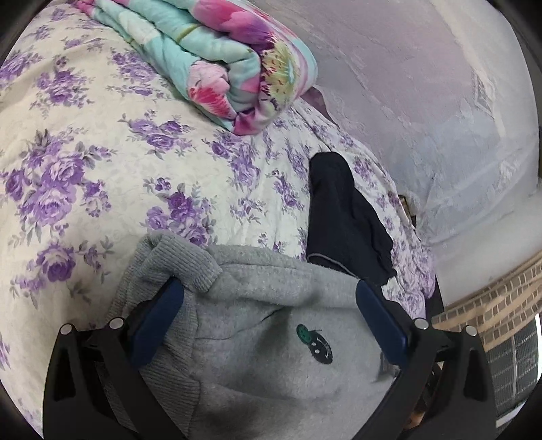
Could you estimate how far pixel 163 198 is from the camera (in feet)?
0.319

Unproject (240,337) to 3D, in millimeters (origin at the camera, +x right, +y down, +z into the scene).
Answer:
(-17, 69, 110)

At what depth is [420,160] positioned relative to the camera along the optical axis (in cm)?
47.9

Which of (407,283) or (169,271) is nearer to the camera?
(169,271)

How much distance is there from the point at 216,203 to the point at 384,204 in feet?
1.667

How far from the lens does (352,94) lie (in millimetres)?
440

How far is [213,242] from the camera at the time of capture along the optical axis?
11.6cm

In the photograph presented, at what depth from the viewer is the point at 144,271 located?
7.5cm

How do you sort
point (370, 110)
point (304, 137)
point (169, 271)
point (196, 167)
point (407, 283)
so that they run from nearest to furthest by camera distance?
point (169, 271), point (196, 167), point (304, 137), point (370, 110), point (407, 283)

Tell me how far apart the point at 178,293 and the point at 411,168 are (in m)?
0.657

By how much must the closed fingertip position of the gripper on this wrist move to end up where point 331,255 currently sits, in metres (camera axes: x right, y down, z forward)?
(0.063, -0.001, 0.070)

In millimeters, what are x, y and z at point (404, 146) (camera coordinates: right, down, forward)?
(388, -216, 475)

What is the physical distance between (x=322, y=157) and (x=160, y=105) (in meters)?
0.273

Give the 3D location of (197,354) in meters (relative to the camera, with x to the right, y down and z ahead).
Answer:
(-0.037, 0.068, 0.087)

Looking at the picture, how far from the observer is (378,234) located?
1.129 feet

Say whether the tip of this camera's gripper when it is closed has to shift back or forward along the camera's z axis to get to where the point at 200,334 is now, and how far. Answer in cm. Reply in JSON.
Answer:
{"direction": "back", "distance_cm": 3.8}

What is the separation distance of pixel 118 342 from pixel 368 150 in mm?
599

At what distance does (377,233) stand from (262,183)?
0.860 feet

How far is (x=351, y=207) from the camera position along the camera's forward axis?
0.300 metres

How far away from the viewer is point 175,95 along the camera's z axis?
14.0cm

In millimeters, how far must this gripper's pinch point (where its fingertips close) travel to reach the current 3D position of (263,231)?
42

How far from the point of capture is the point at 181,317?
85 mm

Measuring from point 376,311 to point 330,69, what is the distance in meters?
0.550

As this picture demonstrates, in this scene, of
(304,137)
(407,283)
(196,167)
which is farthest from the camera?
(407,283)

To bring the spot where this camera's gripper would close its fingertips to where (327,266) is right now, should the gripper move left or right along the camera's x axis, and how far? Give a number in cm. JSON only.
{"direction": "right", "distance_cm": 5.7}

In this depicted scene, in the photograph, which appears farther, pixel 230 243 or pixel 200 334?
pixel 230 243

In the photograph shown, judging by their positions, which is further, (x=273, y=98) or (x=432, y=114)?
(x=432, y=114)
